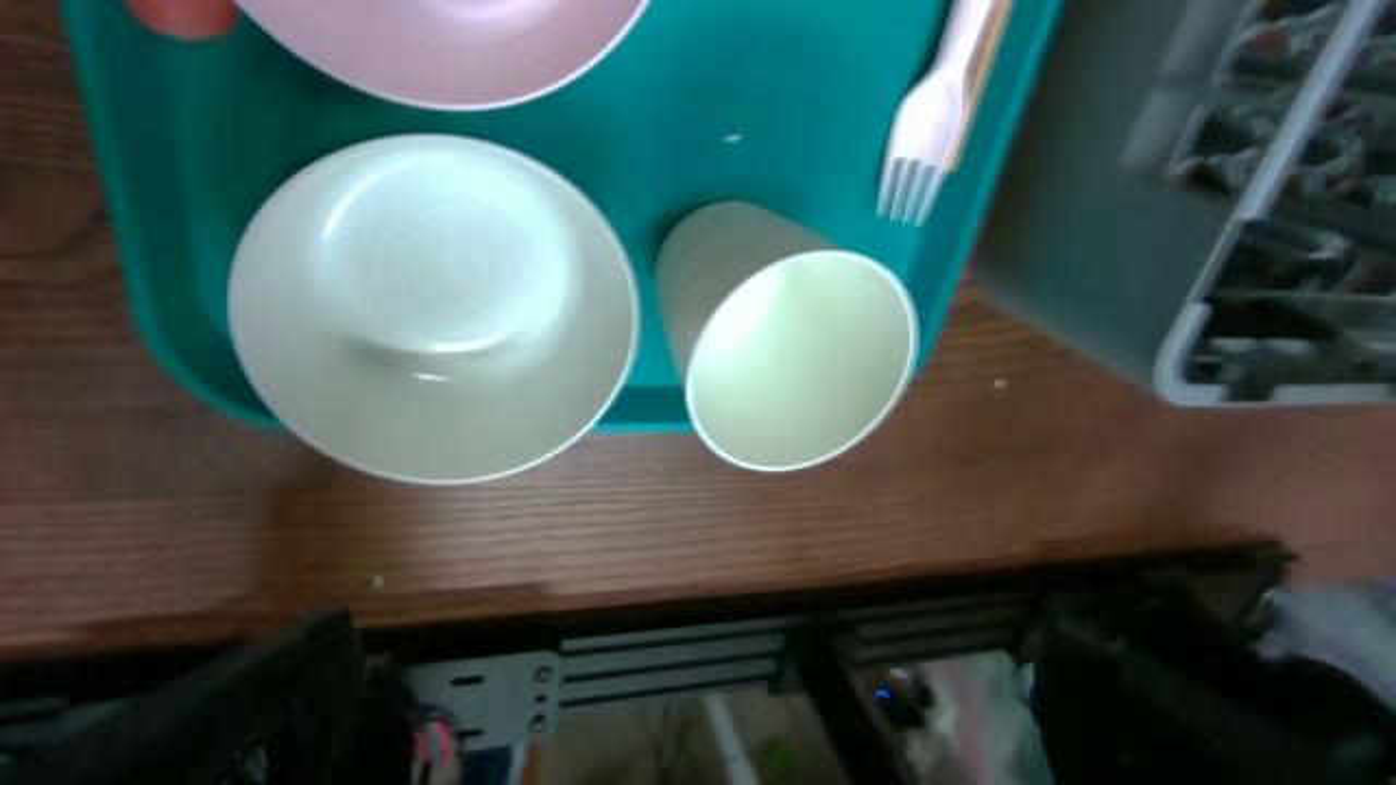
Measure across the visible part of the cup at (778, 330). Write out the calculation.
Physical size: about 7.3 cm
Edges: (674, 360), (909, 293)
Apparent size = sqrt((909 - 674)^2 + (360 - 293)^2) = 244 px
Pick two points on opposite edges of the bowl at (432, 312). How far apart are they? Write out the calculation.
Physical size: about 11.7 cm
Edges: (230, 309), (635, 309)
Apparent size = 635 - 230 = 405 px
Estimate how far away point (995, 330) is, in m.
0.350
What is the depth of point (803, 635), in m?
0.409
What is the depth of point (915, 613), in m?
0.429
